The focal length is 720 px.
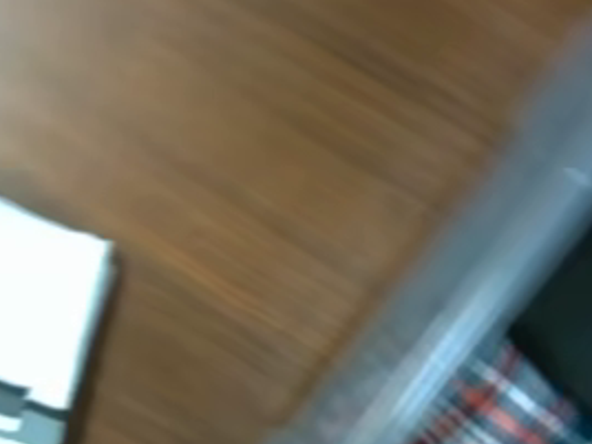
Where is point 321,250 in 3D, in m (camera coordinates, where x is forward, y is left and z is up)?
(0.390, -0.012, -0.016)

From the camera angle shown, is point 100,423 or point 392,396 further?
point 100,423

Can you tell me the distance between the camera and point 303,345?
0.39 metres

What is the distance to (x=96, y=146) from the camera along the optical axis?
362 mm

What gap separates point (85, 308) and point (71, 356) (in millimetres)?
24

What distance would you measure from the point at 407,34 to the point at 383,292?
13.6 cm

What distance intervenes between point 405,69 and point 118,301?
19.3 cm

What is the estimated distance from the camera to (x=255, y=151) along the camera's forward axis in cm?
38.3

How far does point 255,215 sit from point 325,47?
3.72 inches

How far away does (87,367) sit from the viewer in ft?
1.18

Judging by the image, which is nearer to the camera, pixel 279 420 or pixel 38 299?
pixel 38 299

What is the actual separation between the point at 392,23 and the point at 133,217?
16.9 centimetres

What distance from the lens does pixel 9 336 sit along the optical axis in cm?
32.2

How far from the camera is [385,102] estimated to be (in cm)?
40.0

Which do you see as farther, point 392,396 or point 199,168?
point 199,168

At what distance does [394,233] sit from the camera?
399 mm

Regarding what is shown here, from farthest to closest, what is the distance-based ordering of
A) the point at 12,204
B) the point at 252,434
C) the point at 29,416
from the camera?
the point at 252,434 > the point at 12,204 > the point at 29,416

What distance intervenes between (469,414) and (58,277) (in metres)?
0.20

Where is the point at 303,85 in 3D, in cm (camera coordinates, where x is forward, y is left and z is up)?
(39.0, -0.2, 7.1)

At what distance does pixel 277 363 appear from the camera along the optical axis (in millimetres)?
382

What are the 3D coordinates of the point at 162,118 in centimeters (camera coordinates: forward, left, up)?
(37.1, 7.0, 5.4)

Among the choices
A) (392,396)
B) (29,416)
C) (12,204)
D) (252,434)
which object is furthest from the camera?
(252,434)

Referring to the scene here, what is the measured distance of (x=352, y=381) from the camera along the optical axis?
0.39m
